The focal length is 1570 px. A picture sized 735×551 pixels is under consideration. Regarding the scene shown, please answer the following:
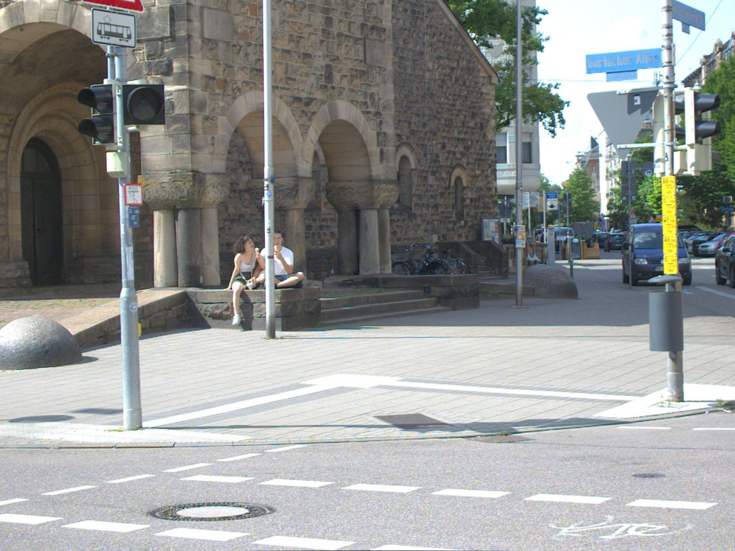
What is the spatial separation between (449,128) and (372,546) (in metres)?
40.7

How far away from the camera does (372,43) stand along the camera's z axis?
29991 millimetres

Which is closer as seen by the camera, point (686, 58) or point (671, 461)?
point (671, 461)

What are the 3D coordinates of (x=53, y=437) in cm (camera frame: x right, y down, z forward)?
(-276, 142, 1388)

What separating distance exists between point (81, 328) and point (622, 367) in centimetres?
710

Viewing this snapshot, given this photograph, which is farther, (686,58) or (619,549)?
(686,58)

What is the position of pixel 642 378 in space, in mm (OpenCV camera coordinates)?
(3136, 1160, 17922)

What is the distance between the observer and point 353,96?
95.8 feet

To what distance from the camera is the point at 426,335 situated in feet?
74.6

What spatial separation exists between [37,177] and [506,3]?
1811 inches

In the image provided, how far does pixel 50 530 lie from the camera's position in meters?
9.00

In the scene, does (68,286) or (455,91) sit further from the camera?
(455,91)

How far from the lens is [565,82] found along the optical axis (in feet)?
247

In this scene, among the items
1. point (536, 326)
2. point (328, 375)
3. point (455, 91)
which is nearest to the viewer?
point (328, 375)

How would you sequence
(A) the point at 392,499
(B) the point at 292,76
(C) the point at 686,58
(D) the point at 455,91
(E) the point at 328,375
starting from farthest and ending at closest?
(D) the point at 455,91, (B) the point at 292,76, (E) the point at 328,375, (C) the point at 686,58, (A) the point at 392,499

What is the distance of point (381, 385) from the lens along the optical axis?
1741 centimetres

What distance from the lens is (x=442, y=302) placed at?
29.4m

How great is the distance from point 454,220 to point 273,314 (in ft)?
80.8

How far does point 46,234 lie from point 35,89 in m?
3.32

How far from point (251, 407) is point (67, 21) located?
43.8ft

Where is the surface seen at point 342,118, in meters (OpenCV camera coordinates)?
(-0.47, -2.87, 28.98)

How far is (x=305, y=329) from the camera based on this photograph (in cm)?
2365

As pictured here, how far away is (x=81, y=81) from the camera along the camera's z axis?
3097 centimetres
